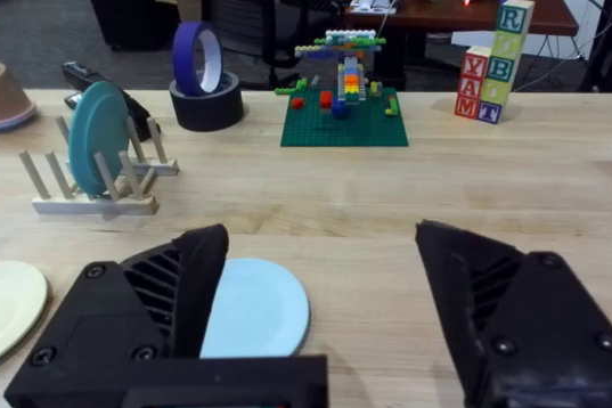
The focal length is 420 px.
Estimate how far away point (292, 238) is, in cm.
40.0
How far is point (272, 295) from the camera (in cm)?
34.0
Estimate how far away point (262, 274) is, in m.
0.357
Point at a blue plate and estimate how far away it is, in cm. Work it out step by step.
Position in the image: (98, 132)
Opposite edges: (98, 82), (98, 194)
Span in pixels = 194 - 82 = 112 px
Physical span ≈ 10.7 cm
Distance = focal length · physical span / span in pixels = 420 · 10.7 / 112 = 40.1 cm
